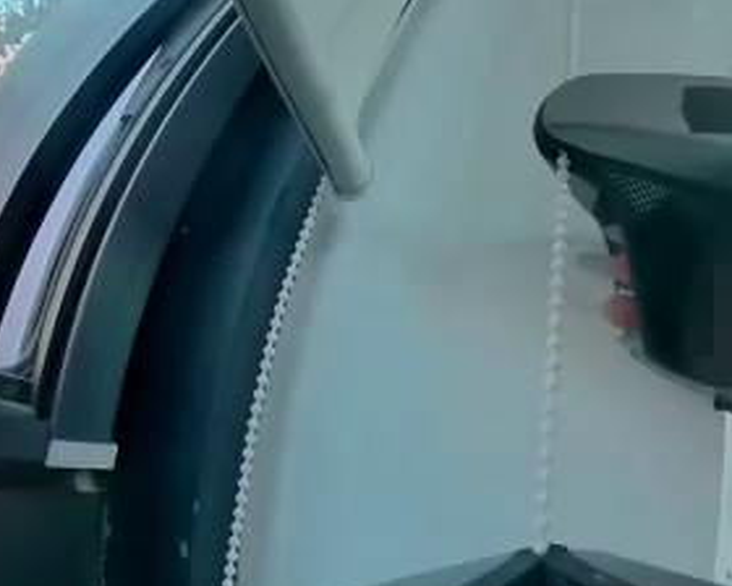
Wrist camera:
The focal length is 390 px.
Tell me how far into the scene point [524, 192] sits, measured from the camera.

19.8 cm

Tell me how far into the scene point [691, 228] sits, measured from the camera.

9.4 cm

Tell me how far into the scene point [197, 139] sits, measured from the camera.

19.4 cm

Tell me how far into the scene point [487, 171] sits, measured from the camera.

21.1 cm

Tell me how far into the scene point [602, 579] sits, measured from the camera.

6.3 cm

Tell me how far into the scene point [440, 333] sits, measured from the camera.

18.8 cm

